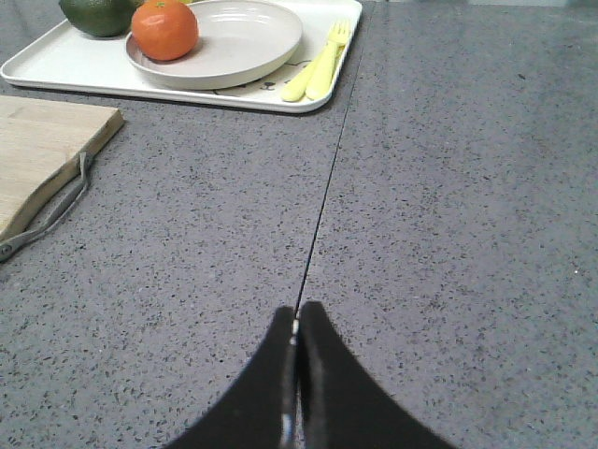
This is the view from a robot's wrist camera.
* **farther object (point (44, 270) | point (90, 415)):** point (44, 270)
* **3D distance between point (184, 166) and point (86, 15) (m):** 0.290
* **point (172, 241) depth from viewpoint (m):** 0.338
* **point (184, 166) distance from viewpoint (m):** 0.400
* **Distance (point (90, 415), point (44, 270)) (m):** 0.120
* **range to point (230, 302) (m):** 0.297
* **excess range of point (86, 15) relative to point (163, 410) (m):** 0.302
